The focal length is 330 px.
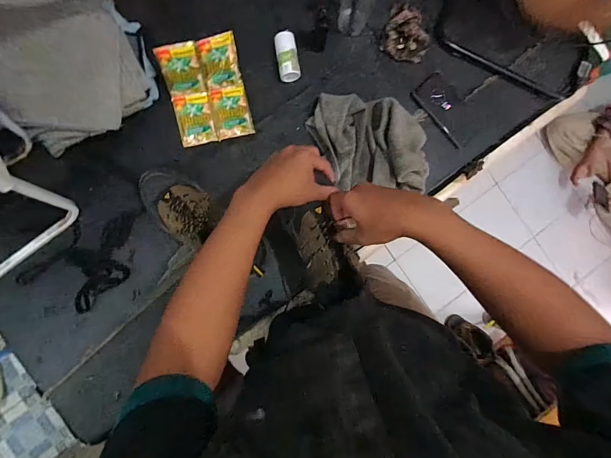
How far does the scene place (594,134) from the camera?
141.8 centimetres

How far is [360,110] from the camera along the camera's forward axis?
25.53 inches

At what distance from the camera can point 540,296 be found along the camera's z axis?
0.377 m

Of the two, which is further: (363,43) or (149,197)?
(363,43)

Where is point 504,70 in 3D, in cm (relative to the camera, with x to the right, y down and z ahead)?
(43.2, -34.4, 72.5)

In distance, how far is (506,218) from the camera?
4.912 feet

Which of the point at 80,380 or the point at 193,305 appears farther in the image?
the point at 80,380

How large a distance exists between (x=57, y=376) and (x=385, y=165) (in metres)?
0.751

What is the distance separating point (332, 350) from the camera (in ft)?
1.255

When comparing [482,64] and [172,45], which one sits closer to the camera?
[172,45]

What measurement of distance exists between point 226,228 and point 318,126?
342 mm

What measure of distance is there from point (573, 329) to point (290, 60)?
628mm

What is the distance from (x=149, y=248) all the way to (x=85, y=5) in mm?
484

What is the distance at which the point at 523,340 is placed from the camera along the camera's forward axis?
37.3cm

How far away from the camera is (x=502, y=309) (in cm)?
39.0

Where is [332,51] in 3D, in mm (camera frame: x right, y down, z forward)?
(58, -377, 707)

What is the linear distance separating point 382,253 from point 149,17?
1.138 metres

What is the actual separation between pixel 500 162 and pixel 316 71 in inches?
44.00

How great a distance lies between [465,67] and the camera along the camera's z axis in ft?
2.382

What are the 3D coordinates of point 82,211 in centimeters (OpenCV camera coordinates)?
(-42.7, -3.3, 63.9)

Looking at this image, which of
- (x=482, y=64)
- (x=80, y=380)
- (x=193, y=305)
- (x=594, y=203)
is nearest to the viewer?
(x=193, y=305)

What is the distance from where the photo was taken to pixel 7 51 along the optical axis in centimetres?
56.3

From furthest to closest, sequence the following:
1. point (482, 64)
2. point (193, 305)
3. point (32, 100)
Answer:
point (482, 64), point (32, 100), point (193, 305)
